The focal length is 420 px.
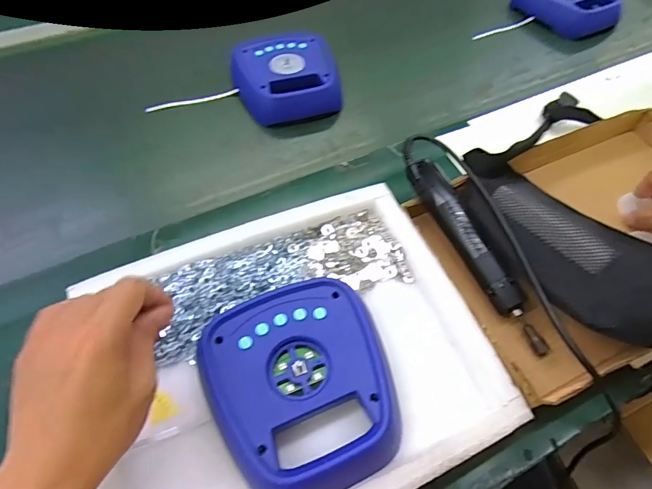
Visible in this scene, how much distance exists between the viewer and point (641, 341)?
35.9cm

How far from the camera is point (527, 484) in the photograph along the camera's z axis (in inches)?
28.30

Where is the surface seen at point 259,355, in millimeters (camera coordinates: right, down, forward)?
(-58, 97, 370)

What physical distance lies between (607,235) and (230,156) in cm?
48.4

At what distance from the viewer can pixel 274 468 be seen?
0.319m

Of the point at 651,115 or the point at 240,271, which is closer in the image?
the point at 240,271

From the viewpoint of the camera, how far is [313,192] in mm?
550

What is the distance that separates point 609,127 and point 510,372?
419 millimetres

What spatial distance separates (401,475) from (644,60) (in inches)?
29.62

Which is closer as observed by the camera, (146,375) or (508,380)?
(146,375)

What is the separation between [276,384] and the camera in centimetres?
36.0

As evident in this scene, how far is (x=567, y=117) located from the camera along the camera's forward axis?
0.582 m

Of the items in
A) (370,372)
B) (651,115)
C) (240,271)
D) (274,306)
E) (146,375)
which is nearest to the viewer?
(146,375)

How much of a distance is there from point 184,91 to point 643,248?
811 mm

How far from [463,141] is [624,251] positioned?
0.764ft

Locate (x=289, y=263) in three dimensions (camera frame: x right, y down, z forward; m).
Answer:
(-0.039, 0.021, 0.454)

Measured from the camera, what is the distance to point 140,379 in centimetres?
29.5

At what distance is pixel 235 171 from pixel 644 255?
49.3 cm

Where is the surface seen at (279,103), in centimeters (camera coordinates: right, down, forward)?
(-6.7, -20.4, 61.1)

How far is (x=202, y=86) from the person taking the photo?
881 mm

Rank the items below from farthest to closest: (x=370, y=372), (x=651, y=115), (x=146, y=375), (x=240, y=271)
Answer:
1. (x=651, y=115)
2. (x=240, y=271)
3. (x=370, y=372)
4. (x=146, y=375)

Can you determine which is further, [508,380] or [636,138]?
[636,138]

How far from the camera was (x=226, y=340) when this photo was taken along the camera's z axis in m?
0.375
